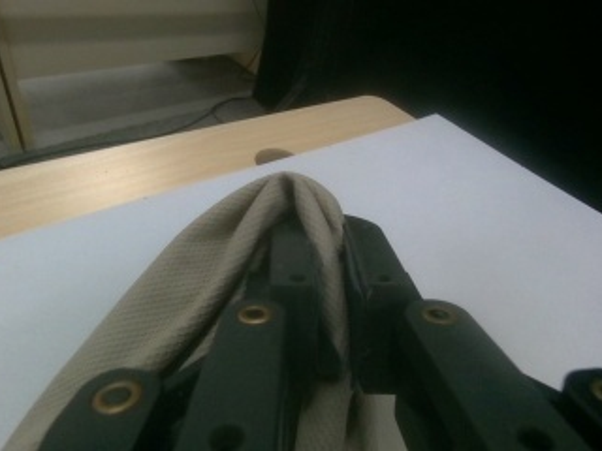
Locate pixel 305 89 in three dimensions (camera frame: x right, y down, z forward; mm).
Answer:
(15, -478, 1433)

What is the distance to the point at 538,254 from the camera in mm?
366

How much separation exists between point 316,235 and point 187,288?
0.04 meters

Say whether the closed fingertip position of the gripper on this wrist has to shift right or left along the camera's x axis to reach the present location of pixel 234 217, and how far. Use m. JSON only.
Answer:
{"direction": "left", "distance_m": 0.024}

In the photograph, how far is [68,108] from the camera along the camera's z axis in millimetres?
1510

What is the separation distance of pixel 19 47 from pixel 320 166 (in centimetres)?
118.2

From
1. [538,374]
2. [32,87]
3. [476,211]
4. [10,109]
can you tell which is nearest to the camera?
[538,374]

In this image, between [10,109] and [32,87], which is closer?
[10,109]

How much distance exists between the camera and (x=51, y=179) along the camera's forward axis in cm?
32.4

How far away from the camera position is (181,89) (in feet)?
5.94

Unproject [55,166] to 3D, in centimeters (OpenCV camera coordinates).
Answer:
(-20.8, -5.0, 33.6)

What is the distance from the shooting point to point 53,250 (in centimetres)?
25.1

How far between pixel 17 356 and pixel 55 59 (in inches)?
51.11

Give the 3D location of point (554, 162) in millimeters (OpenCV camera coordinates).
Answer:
(604, -151, 996)

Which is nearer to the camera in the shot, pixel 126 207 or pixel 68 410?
pixel 68 410

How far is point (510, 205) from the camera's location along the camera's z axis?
1.371 ft

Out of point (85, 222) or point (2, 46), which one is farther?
point (2, 46)

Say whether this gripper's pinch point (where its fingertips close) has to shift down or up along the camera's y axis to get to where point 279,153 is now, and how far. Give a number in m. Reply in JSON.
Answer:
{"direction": "up", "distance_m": 0.084}

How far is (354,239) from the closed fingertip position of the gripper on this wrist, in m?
0.02

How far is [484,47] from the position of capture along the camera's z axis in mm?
1043

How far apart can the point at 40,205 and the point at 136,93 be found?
5.207 feet

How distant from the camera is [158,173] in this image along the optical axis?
14.26 inches

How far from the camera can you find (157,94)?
1727 mm

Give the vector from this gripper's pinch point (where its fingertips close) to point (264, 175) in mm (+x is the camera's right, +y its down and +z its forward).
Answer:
(-38, -51, 246)

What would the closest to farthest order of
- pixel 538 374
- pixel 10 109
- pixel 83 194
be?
pixel 538 374 → pixel 83 194 → pixel 10 109

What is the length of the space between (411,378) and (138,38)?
5.036ft

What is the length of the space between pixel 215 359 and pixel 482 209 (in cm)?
39.0
